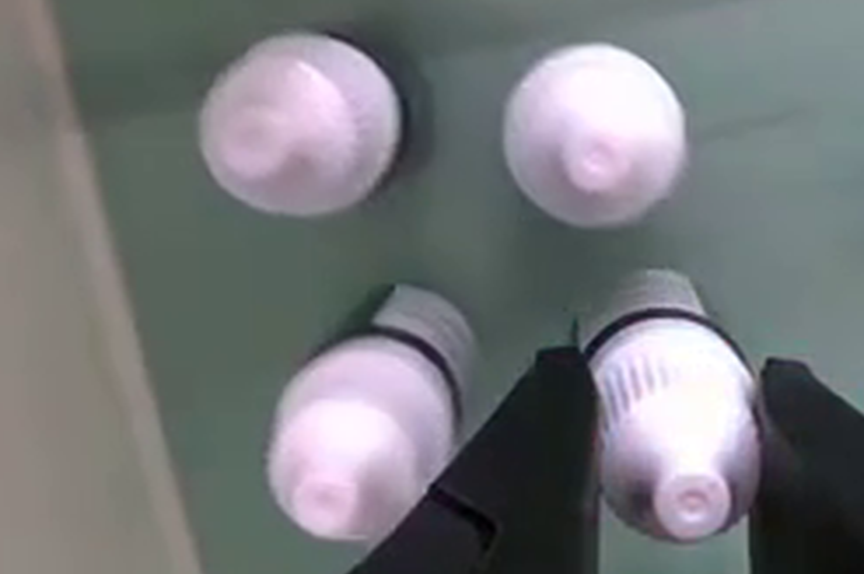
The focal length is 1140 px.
Prompt: Along the viewing direction, how far away is the small white-capped bottle at <596, 113>?
Response: Approximately 11.0 cm.

Prompt: Before I do anything, I need to know how wide the small white-capped bottle at <596, 113> is.
Response: Approximately 1.8 cm.

